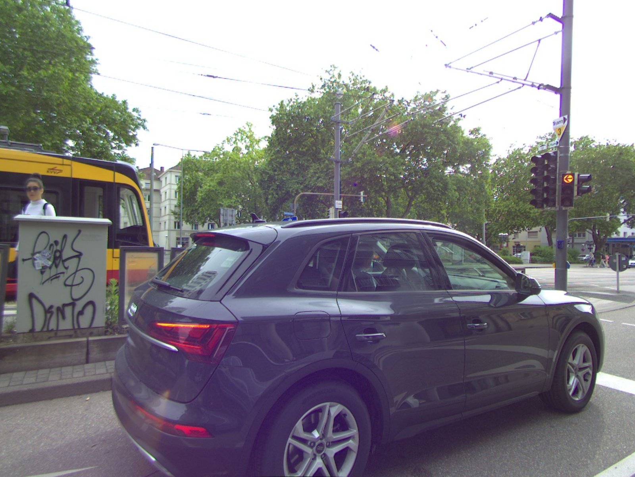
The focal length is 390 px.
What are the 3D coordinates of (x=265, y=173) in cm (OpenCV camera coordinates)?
(-594, -709, 4407)

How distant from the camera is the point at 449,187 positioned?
37514 millimetres

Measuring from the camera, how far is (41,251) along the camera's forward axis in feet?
12.8

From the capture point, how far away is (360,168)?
36382mm

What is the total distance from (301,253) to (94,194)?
11045 millimetres

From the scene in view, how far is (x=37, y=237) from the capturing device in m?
3.89

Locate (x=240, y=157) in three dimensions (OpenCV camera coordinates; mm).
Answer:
(-10170, -10308, 51304)

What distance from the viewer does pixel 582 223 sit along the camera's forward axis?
70180 millimetres

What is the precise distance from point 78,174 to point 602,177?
70.3 metres

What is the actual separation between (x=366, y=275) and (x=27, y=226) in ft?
11.3

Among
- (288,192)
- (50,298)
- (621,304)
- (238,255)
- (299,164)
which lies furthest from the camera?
(288,192)

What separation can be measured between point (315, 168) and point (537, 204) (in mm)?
43368

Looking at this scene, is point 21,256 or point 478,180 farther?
point 478,180

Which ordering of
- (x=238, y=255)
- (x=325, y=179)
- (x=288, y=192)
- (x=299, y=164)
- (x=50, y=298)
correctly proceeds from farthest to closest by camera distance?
(x=288, y=192), (x=299, y=164), (x=325, y=179), (x=50, y=298), (x=238, y=255)

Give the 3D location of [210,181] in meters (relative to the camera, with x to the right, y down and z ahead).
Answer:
(-14.55, -7.38, 52.37)

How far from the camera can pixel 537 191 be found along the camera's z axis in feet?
34.2

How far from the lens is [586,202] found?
62578mm

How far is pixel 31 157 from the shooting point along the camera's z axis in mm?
8544

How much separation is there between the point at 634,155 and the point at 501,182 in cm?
2015

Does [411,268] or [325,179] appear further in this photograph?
[325,179]

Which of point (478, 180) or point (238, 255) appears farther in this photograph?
point (478, 180)

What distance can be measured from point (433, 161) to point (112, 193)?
1292 inches

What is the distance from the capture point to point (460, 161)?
44926 mm
